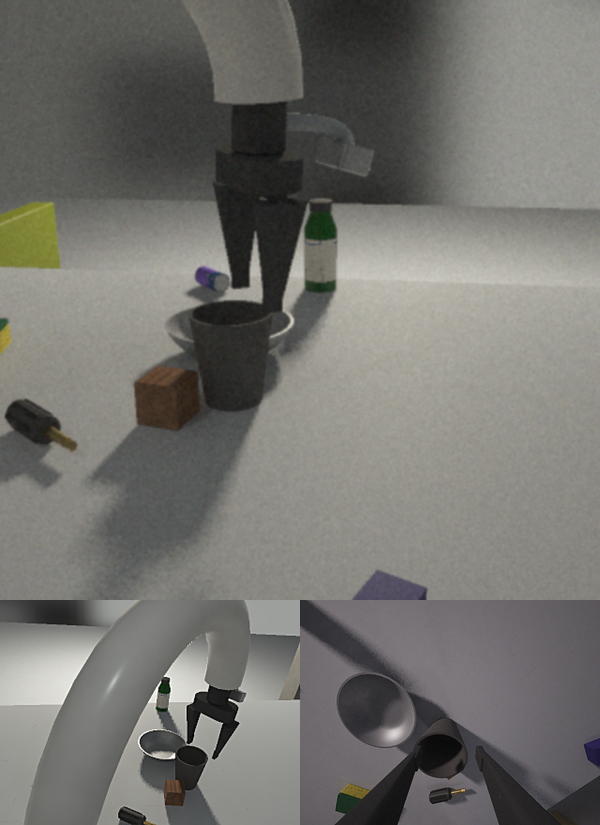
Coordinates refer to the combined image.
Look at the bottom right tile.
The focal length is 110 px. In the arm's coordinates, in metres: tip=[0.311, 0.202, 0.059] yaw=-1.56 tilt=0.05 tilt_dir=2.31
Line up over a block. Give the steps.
Block: at (593, 751)
Spot straight below the gripper: (450, 721)
Error right in the picture ≈ 0.283 m
Error up in the picture ≈ -0.052 m
Picture right, in the arm's axes = (cos(yaw), sin(yaw)) = (cos(-1.56), sin(-1.56)) = (0.011, -1.000)
Picture up, in the arm's axes = (-sin(yaw), cos(yaw)) = (1.000, 0.011)
Move = error right × picture right + error up × picture up = 0.283 × (0.011, -1.000) + (-0.052) × (1.000, 0.011) = (-0.049, -0.284) m
Goal = tip + move = (0.311, 0.202) + (-0.049, -0.284) = (0.262, -0.082) m
Length of the move = √((-0.049)² + (-0.284)²) = 0.288 m
Lined up already (within 0.02 m)? 0.288 ≥ 0.02, so no
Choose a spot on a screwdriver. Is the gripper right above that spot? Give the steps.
Screwdriver: at (443, 794)
Spot straight below the gripper: (450, 721)
Error right in the picture ≈ -0.014 m
Error up in the picture ≈ -0.180 m
Picture right, in the arm's axes = (cos(yaw), sin(yaw)) = (cos(-1.56), sin(-1.56)) = (0.011, -1.000)
Picture up, in the arm's axes = (-sin(yaw), cos(yaw)) = (1.000, 0.011)
Move = error right × picture right + error up × picture up = -0.014 × (0.011, -1.000) + (-0.180) × (1.000, 0.011) = (-0.180, 0.012) m
Goal = tip + move = (0.311, 0.202) + (-0.180, 0.012) = (0.131, 0.214) m
Length of the move = √((-0.180)² + 0.012²) = 0.180 m
Lined up (within 0.02 m)? 0.180 ≥ 0.02, so no
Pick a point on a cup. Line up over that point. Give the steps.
Cup: at (442, 750)
Spot straight below the gripper: (450, 721)
Error right in the picture ≈ -0.013 m
Error up in the picture ≈ -0.046 m
Picture right, in the arm's axes = (cos(yaw), sin(yaw)) = (cos(-1.56), sin(-1.56)) = (0.011, -1.000)
Picture up, in the arm's axes = (-sin(yaw), cos(yaw)) = (1.000, 0.011)
Move = error right × picture right + error up × picture up = -0.013 × (0.011, -1.000) + (-0.046) × (1.000, 0.011) = (-0.046, 0.012) m
Goal = tip + move = (0.311, 0.202) + (-0.046, 0.012) = (0.265, 0.214) m
Length of the move = √((-0.046)² + 0.012²) = 0.048 m
Lined up already (within 0.02 m)? 0.048 ≥ 0.02, so no
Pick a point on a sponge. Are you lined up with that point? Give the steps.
Sponge: at (349, 798)
Spot straight below the gripper: (450, 721)
Error right in the picture ≈ -0.237 m
Error up in the picture ≈ -0.192 m
Picture right, in the arm's axes = (cos(yaw), sin(yaw)) = (cos(-1.56), sin(-1.56)) = (0.011, -1.000)
Picture up, in the arm's axes = (-sin(yaw), cos(yaw)) = (1.000, 0.011)
Move = error right × picture right + error up × picture up = -0.237 × (0.011, -1.000) + (-0.192) × (1.000, 0.011) = (-0.195, 0.235) m
Goal = tip + move = (0.311, 0.202) + (-0.195, 0.235) = (0.116, 0.437) m
Length of the move = √((-0.195)² + 0.235²) = 0.305 m
Lined up (within 0.02 m)? 0.305 ≥ 0.02, so no
